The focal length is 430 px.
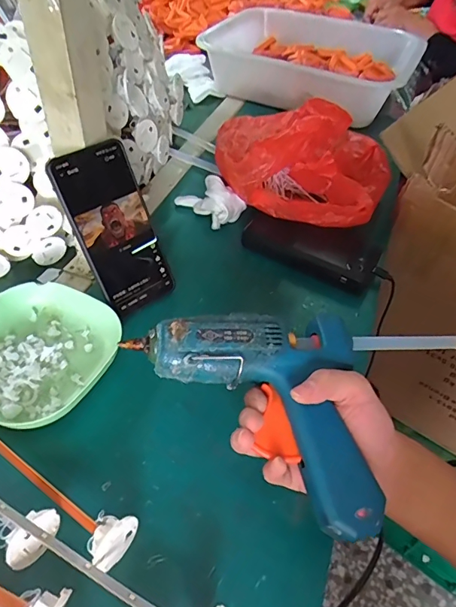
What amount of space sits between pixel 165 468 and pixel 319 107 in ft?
1.640

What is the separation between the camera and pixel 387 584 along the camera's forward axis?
37.24 inches

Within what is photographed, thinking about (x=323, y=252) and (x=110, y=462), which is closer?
(x=110, y=462)

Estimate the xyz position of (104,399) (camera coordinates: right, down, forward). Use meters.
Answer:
(-0.108, 0.084, 0.378)

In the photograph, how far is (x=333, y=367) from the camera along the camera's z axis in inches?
12.91

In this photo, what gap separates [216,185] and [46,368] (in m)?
0.301

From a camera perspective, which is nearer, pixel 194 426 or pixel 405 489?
pixel 405 489

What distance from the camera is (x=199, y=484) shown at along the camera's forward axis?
0.342 metres

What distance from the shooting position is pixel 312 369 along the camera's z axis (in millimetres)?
323

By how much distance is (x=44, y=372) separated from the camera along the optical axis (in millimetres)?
392

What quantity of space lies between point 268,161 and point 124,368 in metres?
0.296

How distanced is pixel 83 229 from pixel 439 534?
1.278 feet

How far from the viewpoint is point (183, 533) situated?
31.7cm

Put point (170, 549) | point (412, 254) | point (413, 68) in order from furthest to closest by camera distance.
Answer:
point (413, 68) > point (412, 254) > point (170, 549)

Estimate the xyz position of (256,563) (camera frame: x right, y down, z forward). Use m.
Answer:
(0.020, 0.184, 0.305)

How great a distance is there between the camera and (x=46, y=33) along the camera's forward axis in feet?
1.119

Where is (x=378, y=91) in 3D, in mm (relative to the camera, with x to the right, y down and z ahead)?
(242, -342, 700)

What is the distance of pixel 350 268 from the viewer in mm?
496

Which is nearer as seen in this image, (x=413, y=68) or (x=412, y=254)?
(x=412, y=254)

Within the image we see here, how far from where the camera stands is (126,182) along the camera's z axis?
1.396 feet

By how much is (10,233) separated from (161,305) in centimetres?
18.5

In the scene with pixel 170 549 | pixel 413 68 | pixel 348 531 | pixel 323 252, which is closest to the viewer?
pixel 348 531

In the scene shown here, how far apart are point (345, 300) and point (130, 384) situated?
258mm
